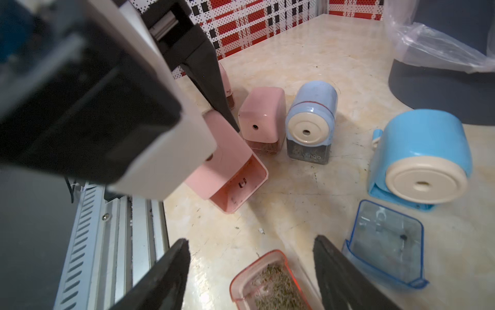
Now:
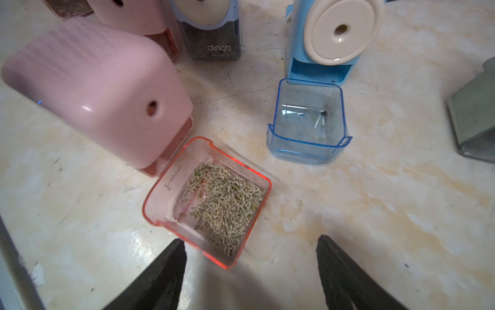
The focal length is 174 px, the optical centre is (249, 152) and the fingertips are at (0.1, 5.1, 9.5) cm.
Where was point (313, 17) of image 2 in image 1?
[393, 172]
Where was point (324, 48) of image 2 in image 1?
[405, 190]
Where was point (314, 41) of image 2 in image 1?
[395, 184]
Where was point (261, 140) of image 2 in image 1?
[337, 243]
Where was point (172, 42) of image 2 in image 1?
[279, 146]
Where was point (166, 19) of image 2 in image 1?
[279, 136]
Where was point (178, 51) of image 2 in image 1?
[280, 150]
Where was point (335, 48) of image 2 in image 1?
[416, 193]
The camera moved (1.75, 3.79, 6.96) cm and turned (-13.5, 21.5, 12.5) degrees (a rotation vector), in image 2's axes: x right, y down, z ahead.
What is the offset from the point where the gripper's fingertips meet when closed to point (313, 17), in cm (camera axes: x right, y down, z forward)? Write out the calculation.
Same point in image 1: (393, 172)
Lens distortion: small, but non-square pixels can throw off triangulation
Estimated depth ≈ 11.6 cm
Right of the camera ≈ 4.3 cm
Down from the camera ≈ -8.4 cm
From the fingertips = (right, down, depth) − fingertips = (4.3, -8.4, 11.6) − (0.1, 5.1, 9.5) = (4.2, -13.5, 2.1) cm
Would the fingertips close on that exact spot? no
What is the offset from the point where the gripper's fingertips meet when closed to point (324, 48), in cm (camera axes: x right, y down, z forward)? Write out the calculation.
Same point in image 1: (405, 190)
Lens distortion: small, but non-square pixels can throw off triangulation
Estimated depth ≈ 13.0 cm
Right of the camera ≈ 5.7 cm
Down from the camera ≈ -7.2 cm
From the fingertips = (right, down, depth) − fingertips = (5.7, -7.2, 13.0) − (0.1, 5.1, 9.5) = (5.6, -12.3, 3.5) cm
Would the fingertips close on that exact spot? no
